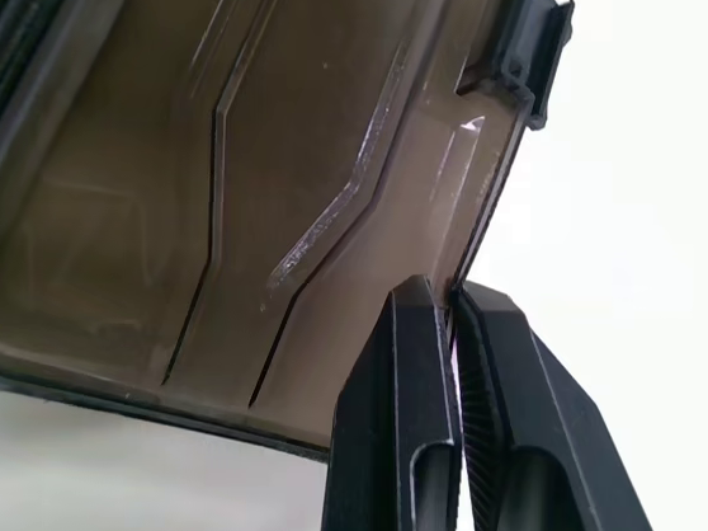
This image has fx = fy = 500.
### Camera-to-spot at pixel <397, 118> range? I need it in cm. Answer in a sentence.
I'd estimate 11 cm.

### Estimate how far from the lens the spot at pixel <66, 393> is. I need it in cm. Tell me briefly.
8 cm, roughly.

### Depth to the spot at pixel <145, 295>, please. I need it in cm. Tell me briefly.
Roughly 9 cm.

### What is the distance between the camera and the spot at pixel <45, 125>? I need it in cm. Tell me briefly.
Looks like 7 cm.

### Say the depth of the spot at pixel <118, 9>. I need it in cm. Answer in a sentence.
The camera is 8 cm from the spot at pixel <118, 9>.

